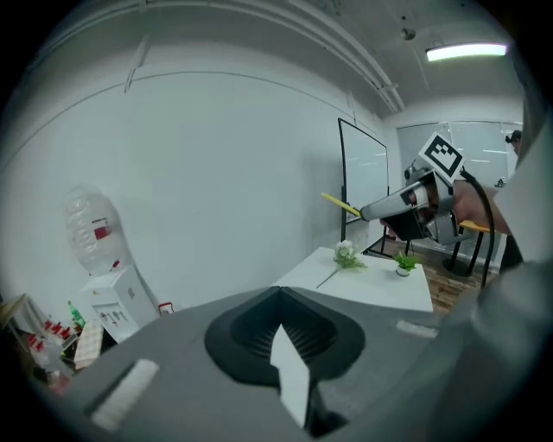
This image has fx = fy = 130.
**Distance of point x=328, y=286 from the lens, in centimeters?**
47.2 centimeters

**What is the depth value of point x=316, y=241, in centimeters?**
128.5 centimeters

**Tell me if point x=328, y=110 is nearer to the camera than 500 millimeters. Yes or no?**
No

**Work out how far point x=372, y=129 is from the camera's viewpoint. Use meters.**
1.634 meters

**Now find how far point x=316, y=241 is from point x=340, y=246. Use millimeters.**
676 millimeters

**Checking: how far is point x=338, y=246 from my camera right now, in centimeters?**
62.9 centimeters

